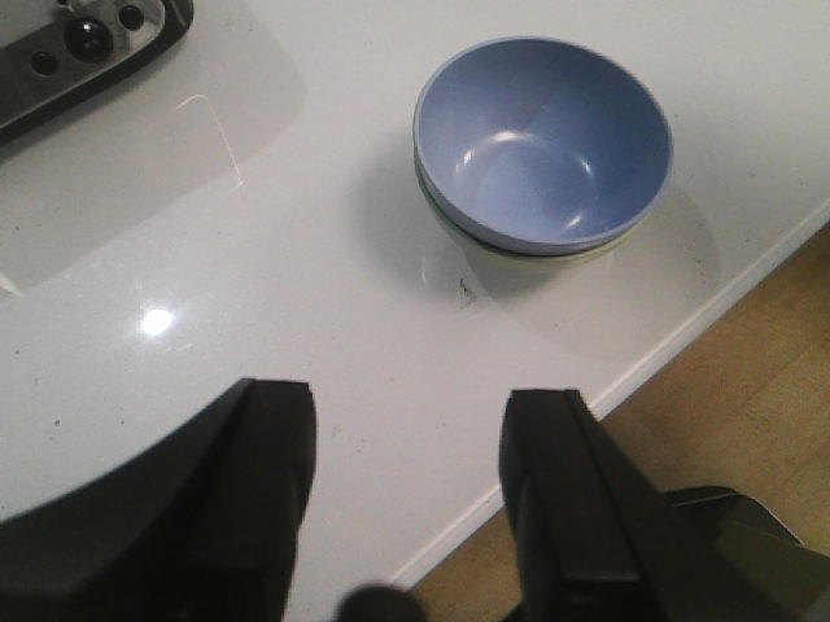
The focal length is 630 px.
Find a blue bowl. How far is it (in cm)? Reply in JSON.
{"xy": [542, 143], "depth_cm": 38.4}
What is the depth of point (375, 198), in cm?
39.4
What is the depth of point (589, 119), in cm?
36.9
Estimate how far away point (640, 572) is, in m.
0.072
